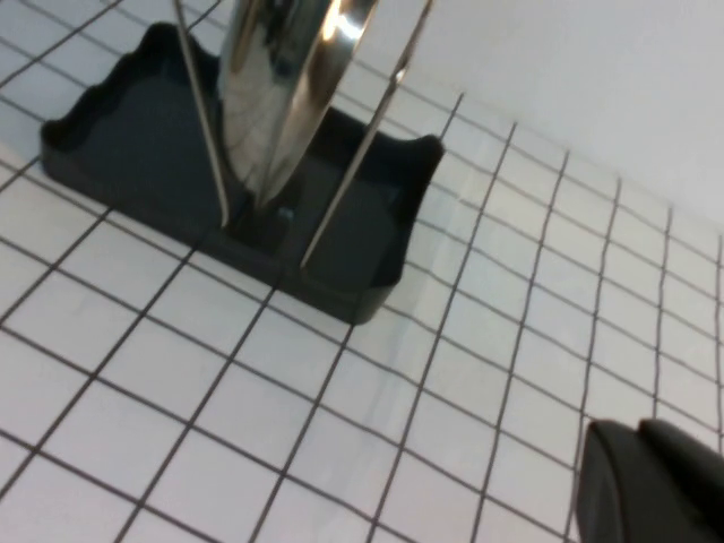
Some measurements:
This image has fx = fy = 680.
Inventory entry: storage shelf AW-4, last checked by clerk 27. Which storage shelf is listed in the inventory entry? The storage shelf listed is AW-4.
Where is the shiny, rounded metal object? In the black tray
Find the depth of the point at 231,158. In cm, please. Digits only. 32.1
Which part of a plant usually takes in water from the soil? The roots
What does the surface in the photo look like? White with a dark grid pattern
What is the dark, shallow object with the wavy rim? It looks like a black tray.
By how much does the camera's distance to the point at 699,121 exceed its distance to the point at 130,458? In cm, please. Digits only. 21.7
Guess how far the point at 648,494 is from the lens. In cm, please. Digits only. 8.9
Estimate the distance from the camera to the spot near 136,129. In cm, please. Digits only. 41.0
